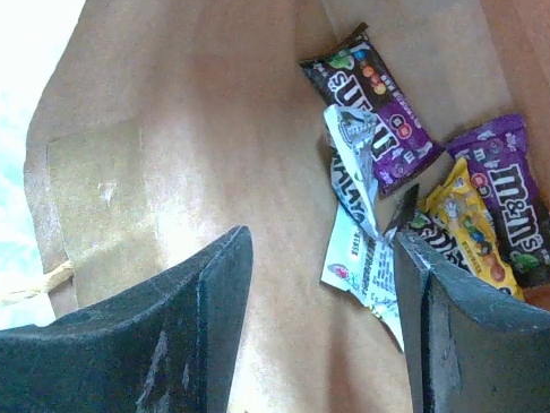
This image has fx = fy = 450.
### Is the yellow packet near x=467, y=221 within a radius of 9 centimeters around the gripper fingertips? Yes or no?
no

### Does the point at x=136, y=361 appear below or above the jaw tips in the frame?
below

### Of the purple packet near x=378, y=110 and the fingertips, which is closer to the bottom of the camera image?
the fingertips

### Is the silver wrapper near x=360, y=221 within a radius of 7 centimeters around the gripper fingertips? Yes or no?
no

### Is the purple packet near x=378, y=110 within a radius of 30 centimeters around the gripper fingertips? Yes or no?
yes

